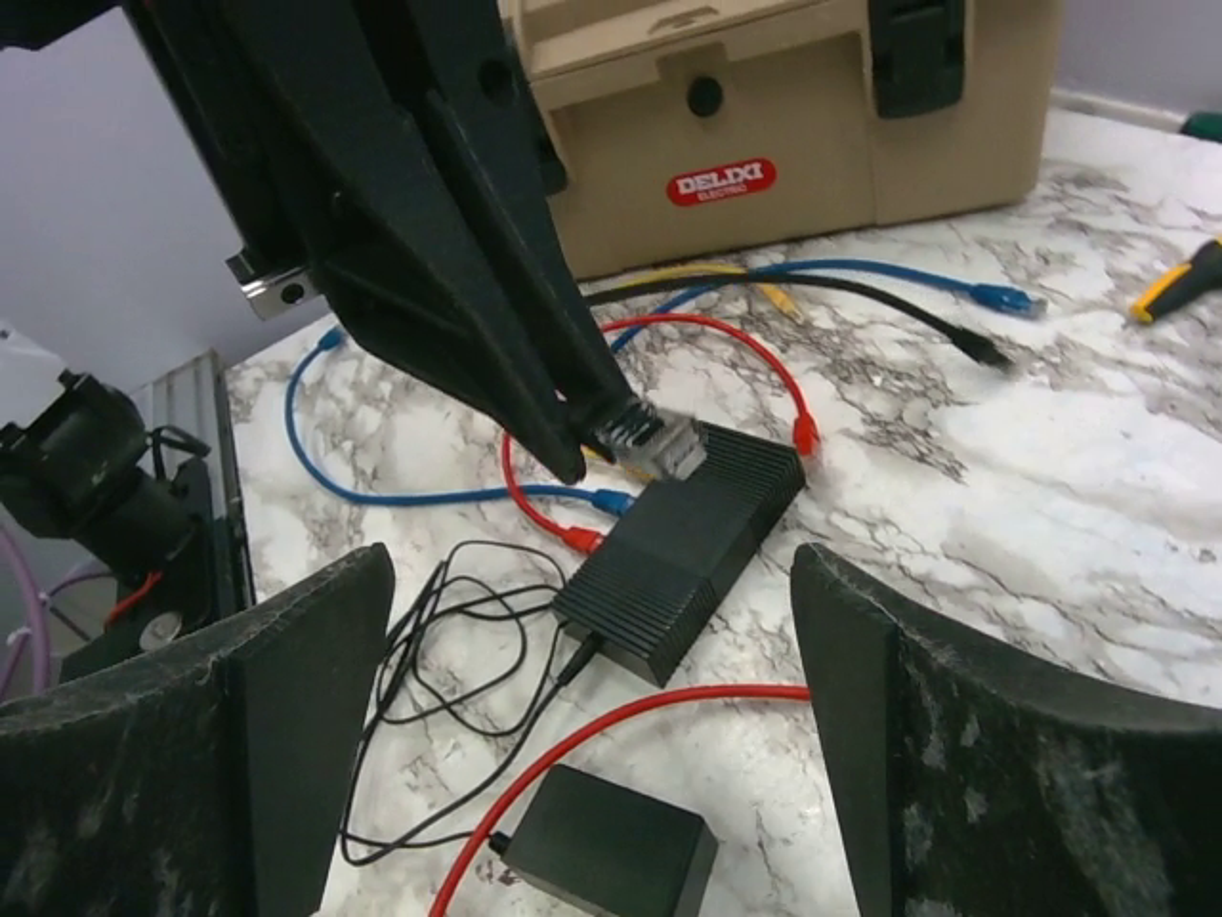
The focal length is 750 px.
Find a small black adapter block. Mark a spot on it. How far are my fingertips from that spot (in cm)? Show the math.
Where the fingertips would meet: pixel (587, 562), depth ≈ 14.9 cm
Small black adapter block: pixel (608, 849), depth ≈ 28.2 cm
Forward = object depth − fingertip depth = 28.2 − 14.9 = 13.3 cm
Right of the fingertips ≈ 0.2 cm
Down from the fingertips ≈ 12.6 cm
Straight-line distance = √(forward² + right² + down²) = √(13.3² + 0.2² + 12.6²) = 18.3 cm
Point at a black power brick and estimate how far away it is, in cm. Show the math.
Position in the image: (655, 581)
Opposite edges: (632, 507), (736, 579)
Apparent size = √((736 − 632)² + (579 − 507)²) = 126 px
Physical size ≈ 6.7 cm
Depth = focal length × physical size ÷ apparent size = 750 × 6.7 ÷ 126 = 39.9 cm
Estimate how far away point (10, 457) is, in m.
0.423
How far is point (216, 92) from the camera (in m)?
0.144
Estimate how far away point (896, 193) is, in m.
0.520
